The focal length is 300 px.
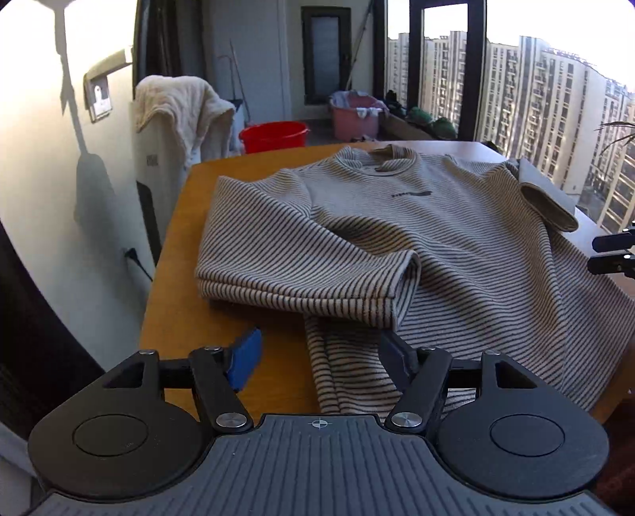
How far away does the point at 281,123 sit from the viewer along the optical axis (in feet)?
4.572

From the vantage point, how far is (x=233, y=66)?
194.2 centimetres

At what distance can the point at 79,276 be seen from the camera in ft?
1.369

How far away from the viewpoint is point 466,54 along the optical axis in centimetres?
112.2

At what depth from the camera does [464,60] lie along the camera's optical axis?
3.805ft

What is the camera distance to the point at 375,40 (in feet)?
6.780

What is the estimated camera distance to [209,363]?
0.086m

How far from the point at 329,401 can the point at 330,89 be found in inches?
108.53

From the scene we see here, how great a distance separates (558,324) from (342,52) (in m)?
2.737

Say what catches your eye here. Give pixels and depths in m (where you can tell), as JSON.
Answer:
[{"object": "towel", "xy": [179, 107], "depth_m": 0.405}, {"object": "wooden table", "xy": [187, 310], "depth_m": 0.213}, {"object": "red bucket", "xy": [274, 137]}, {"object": "pink basin", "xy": [357, 117], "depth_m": 1.940}]

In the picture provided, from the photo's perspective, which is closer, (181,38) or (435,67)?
(181,38)

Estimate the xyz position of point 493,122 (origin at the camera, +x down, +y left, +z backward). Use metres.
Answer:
(-0.714, -0.894, -1.197)

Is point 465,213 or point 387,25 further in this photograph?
point 387,25

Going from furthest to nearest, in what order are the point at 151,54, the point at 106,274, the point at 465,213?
the point at 151,54
the point at 106,274
the point at 465,213

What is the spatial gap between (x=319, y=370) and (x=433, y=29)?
84.88 inches

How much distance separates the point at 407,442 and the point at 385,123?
2.422 m

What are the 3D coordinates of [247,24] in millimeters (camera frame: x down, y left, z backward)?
(-1944, 572, -1802)

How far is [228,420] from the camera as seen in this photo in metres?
0.060
